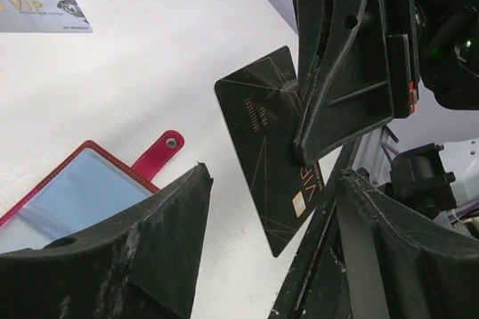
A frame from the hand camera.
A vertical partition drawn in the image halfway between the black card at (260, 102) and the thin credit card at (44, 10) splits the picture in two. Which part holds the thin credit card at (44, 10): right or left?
left
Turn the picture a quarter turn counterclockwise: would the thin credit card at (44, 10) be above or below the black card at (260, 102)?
below
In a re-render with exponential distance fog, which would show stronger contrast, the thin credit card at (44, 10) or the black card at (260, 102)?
the black card
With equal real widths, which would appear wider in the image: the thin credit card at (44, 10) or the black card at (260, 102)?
the black card
